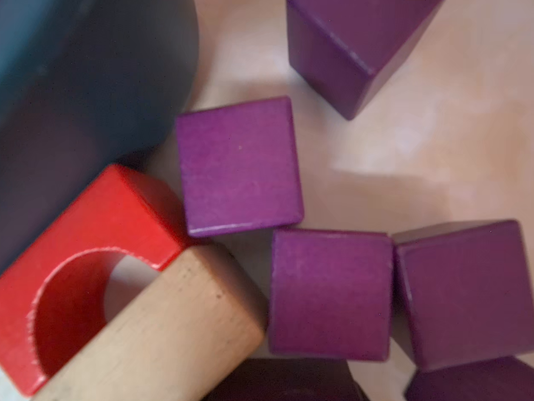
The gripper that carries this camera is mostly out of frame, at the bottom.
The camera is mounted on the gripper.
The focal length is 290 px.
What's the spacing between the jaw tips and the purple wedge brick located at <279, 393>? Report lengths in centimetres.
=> 1.8
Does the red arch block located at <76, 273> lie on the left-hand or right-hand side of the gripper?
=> left
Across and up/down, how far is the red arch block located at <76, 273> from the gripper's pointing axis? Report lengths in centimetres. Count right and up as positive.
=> -5.8, 4.3
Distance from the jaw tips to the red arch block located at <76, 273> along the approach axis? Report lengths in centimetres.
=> 0.6
